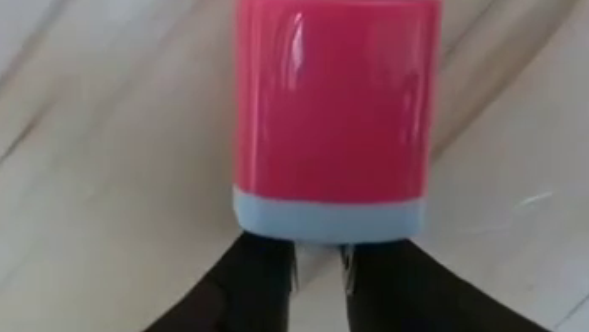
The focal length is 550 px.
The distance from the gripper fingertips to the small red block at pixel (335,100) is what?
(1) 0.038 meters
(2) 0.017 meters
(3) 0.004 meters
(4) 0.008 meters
(1) 0.038 meters
